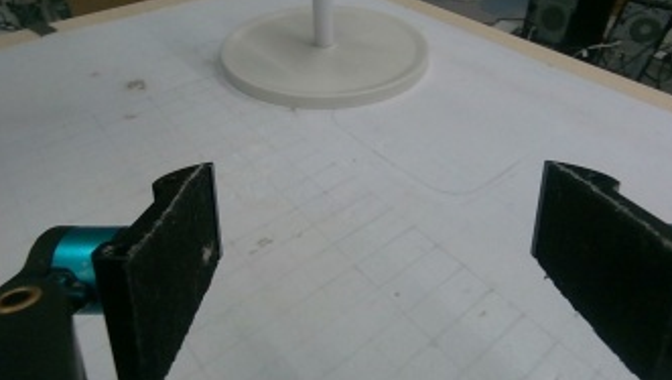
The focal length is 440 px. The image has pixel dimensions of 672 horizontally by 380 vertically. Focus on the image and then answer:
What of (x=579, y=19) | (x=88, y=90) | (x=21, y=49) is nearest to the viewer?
(x=88, y=90)

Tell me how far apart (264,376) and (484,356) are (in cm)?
10.3

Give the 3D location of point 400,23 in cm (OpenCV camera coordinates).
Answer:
(7.2, -18.4, 47.9)

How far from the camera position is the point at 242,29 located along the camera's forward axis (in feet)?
1.555

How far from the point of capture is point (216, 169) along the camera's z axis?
315mm

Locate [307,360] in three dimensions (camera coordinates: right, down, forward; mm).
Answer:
(-13, 80, 211)

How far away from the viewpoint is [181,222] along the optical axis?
0.272 feet

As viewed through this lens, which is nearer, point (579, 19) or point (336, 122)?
point (336, 122)

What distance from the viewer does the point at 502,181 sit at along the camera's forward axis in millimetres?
304

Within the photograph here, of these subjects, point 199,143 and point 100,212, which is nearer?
point 100,212

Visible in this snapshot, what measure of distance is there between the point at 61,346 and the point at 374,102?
347 millimetres

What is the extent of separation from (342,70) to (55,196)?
25.0 cm

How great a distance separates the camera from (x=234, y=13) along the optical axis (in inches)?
21.09

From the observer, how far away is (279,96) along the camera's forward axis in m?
0.374

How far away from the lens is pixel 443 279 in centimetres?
24.5

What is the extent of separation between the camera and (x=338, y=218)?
28.0cm

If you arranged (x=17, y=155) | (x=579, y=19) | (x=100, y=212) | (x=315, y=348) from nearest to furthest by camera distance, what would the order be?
(x=315, y=348), (x=100, y=212), (x=17, y=155), (x=579, y=19)

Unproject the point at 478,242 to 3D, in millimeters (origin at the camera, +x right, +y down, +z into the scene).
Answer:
(84, 31, 264)

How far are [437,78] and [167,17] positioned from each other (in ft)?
1.121

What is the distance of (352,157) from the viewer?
12.78 inches

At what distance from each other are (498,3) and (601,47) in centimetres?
99.0

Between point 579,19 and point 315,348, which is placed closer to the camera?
point 315,348

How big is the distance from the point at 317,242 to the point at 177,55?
0.296 m
